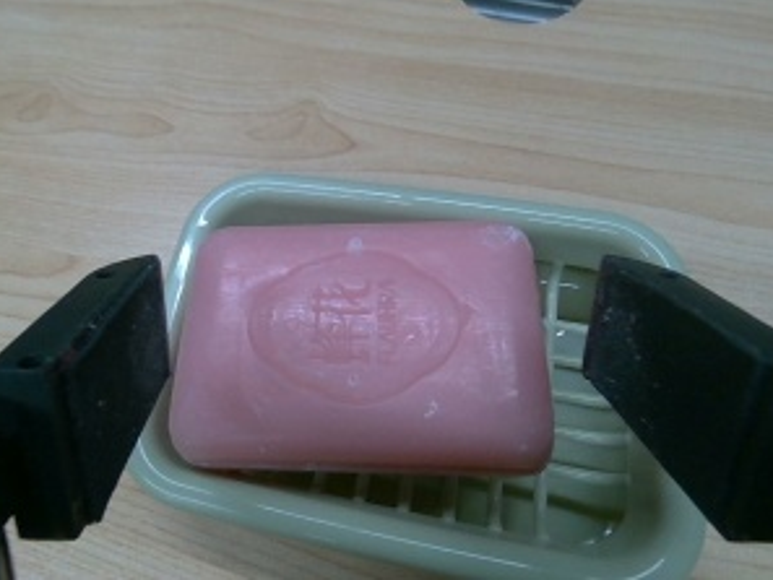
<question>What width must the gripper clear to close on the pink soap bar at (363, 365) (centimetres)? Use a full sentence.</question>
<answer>The real-world width of the pink soap bar at (363, 365) is close to 5.2 centimetres.</answer>
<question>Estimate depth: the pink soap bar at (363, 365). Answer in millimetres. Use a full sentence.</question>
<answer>In camera coordinates, the pink soap bar at (363, 365) has a depth of 113 millimetres.</answer>
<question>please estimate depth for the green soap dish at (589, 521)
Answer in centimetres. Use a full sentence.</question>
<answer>Along the camera's viewing axis, the green soap dish at (589, 521) is 12.0 centimetres out.</answer>
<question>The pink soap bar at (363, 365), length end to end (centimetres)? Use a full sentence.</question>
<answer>End to end, the pink soap bar at (363, 365) spans about 7.6 centimetres.</answer>
